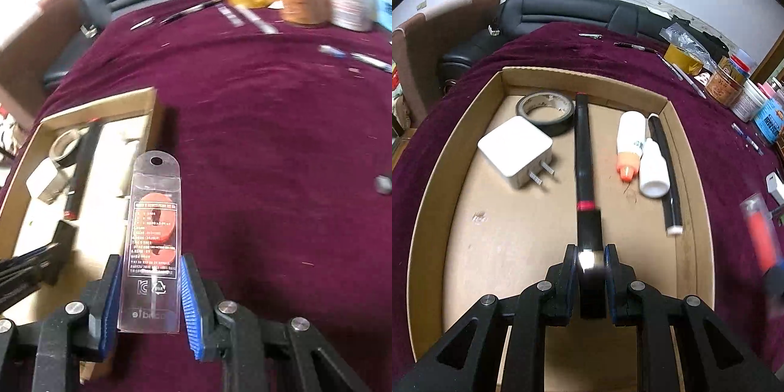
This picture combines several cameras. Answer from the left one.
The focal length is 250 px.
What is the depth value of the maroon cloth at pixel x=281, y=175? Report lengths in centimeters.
21.2 centimeters
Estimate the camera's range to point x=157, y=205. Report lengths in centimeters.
13.1 centimeters
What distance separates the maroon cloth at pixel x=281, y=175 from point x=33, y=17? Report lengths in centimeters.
157.3 centimeters
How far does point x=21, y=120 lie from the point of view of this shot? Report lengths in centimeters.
111.7 centimeters
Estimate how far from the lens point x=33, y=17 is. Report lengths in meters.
0.902 meters
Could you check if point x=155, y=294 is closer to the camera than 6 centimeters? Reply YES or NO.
NO
